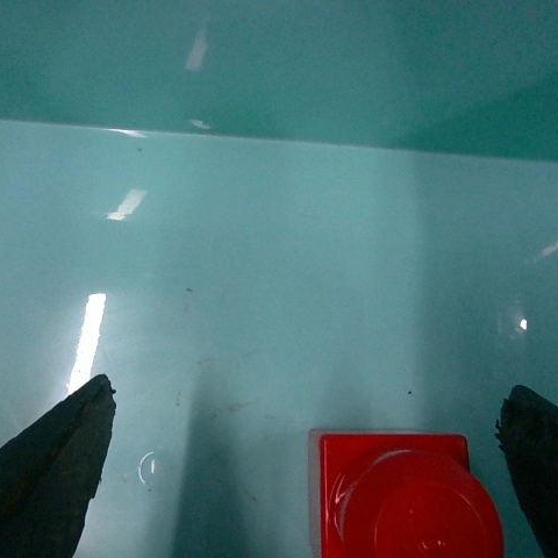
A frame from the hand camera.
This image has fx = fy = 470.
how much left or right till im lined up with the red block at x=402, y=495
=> right 1.5cm
